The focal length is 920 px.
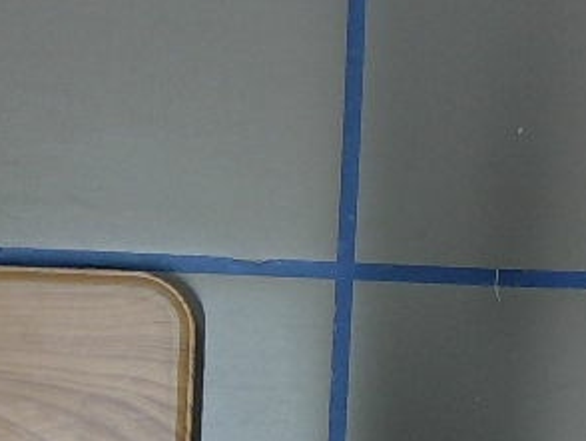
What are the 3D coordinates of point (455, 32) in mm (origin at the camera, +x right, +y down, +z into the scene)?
(92, -106, 525)

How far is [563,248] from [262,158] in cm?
18.0

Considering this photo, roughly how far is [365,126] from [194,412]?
189mm

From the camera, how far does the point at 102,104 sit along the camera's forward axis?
0.53 metres

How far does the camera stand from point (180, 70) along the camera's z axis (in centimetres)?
53.2

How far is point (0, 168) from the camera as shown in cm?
53.6

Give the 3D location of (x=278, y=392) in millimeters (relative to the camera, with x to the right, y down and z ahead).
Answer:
(-9, 98, 527)

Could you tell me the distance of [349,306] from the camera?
52.6 cm

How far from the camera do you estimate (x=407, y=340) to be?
0.52m

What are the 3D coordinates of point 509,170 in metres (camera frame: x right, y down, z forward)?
(0.124, -0.029, 0.523)

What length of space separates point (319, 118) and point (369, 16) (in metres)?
0.06

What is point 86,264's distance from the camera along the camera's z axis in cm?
53.3

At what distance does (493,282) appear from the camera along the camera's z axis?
1.714 ft

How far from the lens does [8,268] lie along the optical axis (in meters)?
0.53

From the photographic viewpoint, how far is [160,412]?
1.733 ft

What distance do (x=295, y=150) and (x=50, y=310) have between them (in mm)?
163

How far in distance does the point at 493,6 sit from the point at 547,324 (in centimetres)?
18.3

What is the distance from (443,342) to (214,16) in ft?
0.73
